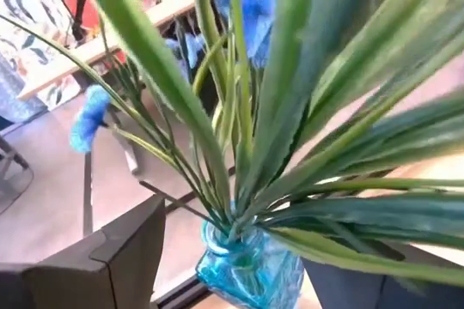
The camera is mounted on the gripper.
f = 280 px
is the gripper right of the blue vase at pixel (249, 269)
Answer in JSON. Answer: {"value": false}
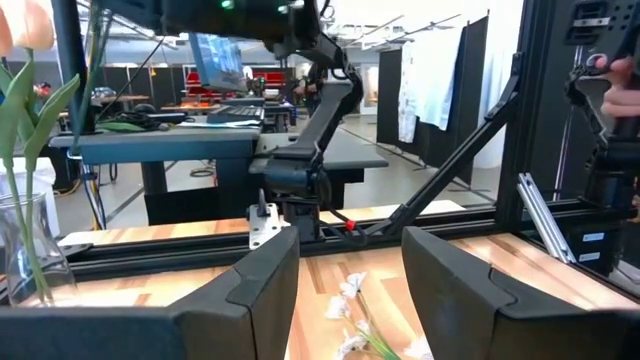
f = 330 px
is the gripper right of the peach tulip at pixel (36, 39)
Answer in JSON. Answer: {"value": true}
